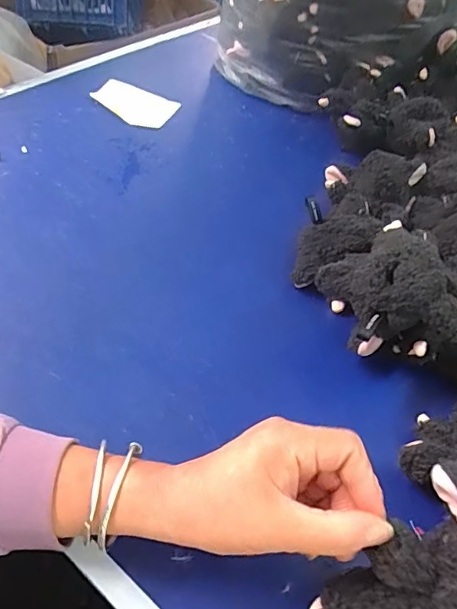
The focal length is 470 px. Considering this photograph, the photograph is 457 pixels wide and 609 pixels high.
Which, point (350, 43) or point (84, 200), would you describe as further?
point (350, 43)

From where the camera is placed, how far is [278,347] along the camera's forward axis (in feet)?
1.51

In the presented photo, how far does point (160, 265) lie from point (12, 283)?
0.15m

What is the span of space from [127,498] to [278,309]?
27.2 cm

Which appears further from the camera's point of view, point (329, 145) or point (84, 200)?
point (329, 145)

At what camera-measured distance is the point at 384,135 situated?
69.3 centimetres

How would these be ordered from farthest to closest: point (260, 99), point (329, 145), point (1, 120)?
point (260, 99) > point (329, 145) > point (1, 120)

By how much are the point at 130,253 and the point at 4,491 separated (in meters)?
0.29

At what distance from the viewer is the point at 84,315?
0.45 meters

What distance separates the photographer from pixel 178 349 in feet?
1.43

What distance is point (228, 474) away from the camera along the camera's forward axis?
0.26 meters

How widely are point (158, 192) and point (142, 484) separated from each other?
1.316 ft

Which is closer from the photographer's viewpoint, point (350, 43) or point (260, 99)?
point (350, 43)

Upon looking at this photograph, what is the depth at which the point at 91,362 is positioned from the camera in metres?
0.41

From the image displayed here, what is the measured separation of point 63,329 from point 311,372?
0.782ft

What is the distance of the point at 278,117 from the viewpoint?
0.76m

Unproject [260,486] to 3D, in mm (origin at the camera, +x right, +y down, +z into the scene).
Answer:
(16, 101, 252)

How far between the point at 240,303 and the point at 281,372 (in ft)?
0.30

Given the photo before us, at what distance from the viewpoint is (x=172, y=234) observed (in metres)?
0.53

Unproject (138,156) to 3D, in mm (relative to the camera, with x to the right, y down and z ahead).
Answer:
(-124, -193, 633)

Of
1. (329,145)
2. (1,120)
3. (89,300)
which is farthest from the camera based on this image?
(329,145)

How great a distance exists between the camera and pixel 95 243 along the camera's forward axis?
0.51 m

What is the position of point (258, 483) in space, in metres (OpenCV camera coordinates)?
(0.015, 0.099, 0.252)
